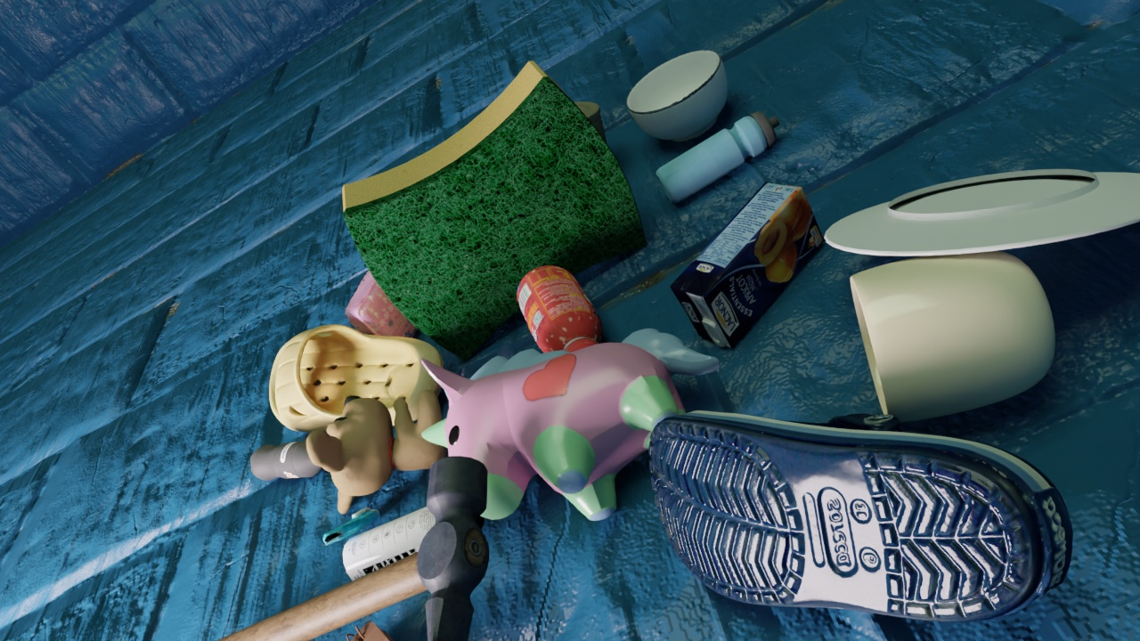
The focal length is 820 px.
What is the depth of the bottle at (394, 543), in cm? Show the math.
Edges: (342, 562), (435, 523)
Actual size: about 7.9 cm
Size in the image = sqrt((435 - 342)^2 + (562 - 523)^2) = 101 px
Depth = focal length * actual size / size in the image = 820 * 7.9 / 101 = 64.1 cm
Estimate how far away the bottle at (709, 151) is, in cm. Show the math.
Edges: (663, 188), (777, 120)
Actual size: about 13.3 cm
Size in the image = sqrt((777 - 663)^2 + (188 - 120)^2) = 133 px
Depth = focal length * actual size / size in the image = 820 * 13.3 / 133 = 82.0 cm
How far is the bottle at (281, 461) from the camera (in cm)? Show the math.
Edges: (252, 473), (320, 467)
Actual size: about 6.8 cm
Size in the image = sqrt((320 - 252)^2 + (473 - 467)^2) = 68 px
Depth = focal length * actual size / size in the image = 820 * 6.8 / 68 = 82.0 cm
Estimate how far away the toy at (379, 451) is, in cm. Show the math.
Edges: (312, 464), (437, 396)
Actual size: about 12.5 cm
Size in the image = sqrt((437 - 312)^2 + (464 - 396)^2) = 142 px
Depth = focal length * actual size / size in the image = 820 * 12.5 / 142 = 72.2 cm
